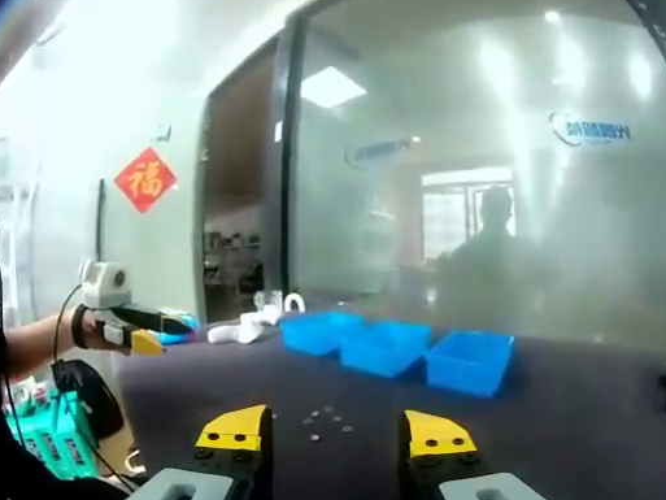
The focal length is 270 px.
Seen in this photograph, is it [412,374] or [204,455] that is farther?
[412,374]

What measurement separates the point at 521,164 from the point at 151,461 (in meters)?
0.86

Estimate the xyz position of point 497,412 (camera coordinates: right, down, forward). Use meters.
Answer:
(0.208, 0.198, 0.255)

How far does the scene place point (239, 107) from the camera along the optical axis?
1.49 metres

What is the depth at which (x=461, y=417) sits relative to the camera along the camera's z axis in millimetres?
260

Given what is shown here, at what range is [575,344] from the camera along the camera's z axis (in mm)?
419

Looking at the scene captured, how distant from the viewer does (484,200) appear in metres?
0.61

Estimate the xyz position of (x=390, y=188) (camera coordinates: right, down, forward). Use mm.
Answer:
(167, -183, 792)

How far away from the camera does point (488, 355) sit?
0.41m

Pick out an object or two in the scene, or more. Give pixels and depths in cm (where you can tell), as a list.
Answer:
- bins (384, 347)
- loose hardware (335, 418): 28.6 cm

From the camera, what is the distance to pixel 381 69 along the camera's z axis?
795 millimetres

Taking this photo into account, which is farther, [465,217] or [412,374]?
[465,217]

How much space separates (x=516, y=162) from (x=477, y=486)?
0.71 metres

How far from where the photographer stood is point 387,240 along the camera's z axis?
2.620 ft

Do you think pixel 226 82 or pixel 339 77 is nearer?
pixel 339 77

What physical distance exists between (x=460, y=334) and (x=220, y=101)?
200.9cm

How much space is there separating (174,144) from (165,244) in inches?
27.12

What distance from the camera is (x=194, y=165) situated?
1.68 meters
